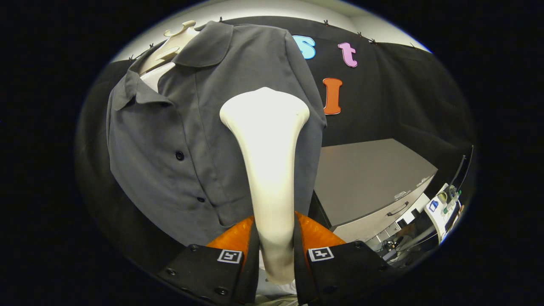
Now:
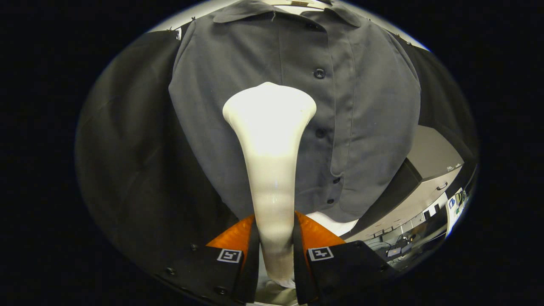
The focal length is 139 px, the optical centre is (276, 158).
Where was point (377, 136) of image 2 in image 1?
hidden
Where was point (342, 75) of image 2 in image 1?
[193, 149]
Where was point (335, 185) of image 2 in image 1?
hidden
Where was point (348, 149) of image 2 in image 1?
[226, 206]
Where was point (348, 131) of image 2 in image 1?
[217, 195]
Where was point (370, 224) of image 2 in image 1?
hidden
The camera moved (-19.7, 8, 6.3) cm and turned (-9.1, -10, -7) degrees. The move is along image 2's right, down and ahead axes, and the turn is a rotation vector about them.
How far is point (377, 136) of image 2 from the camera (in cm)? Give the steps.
Same point in image 1: hidden, so can't triangulate
Depth by eye ≈ 21.1 cm
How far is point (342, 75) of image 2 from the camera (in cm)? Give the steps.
Same point in image 1: (193, 149)
Lens distortion: too large to triangulate
Depth by eye ≈ 15.6 cm
